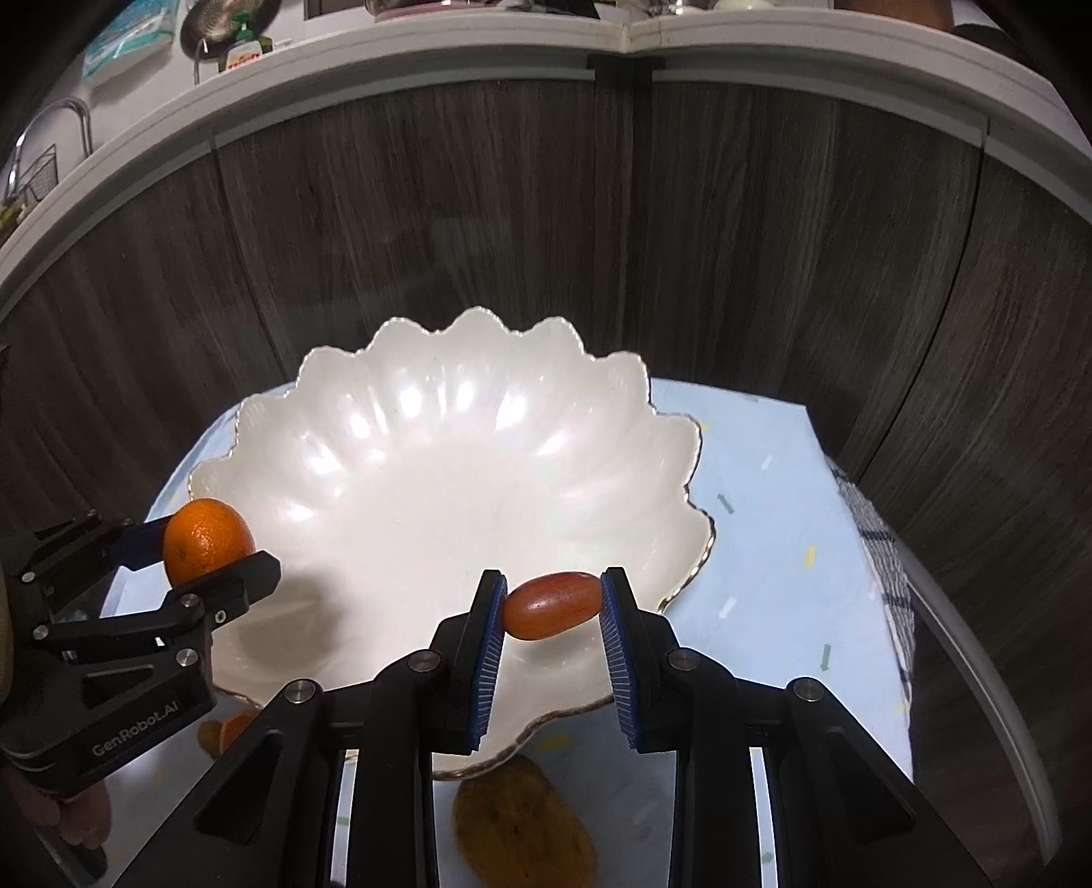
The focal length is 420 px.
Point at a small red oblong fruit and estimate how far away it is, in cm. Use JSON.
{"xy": [547, 605], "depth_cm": 10.6}
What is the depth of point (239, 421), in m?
0.215
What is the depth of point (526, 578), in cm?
21.2
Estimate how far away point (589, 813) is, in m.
0.135
